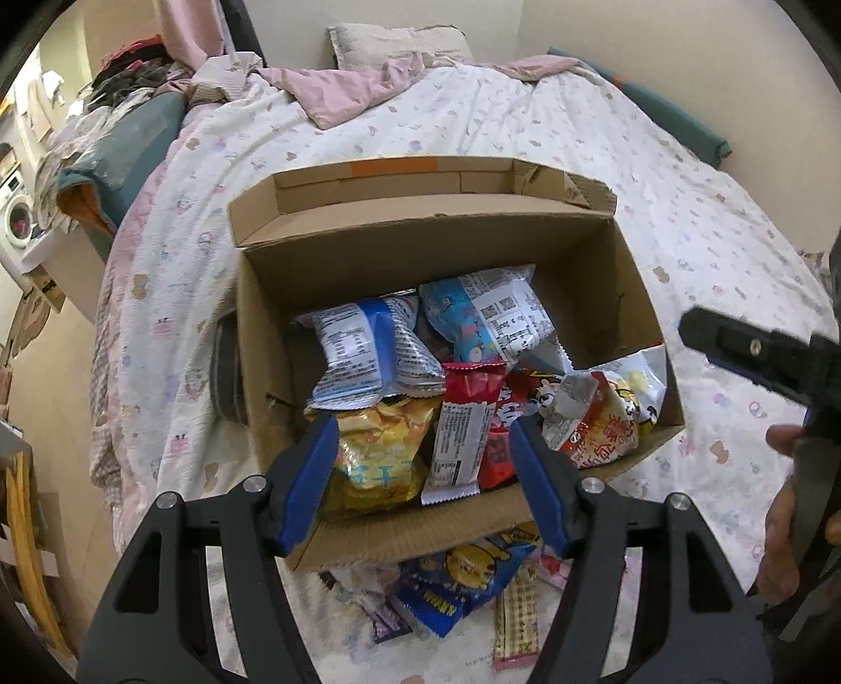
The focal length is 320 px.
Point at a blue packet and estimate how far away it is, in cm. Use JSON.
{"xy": [492, 317], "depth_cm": 21.7}
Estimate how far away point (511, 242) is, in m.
0.235
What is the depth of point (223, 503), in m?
0.063
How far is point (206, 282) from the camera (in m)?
0.288
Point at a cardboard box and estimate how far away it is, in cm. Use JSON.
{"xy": [337, 233], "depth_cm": 17.9}
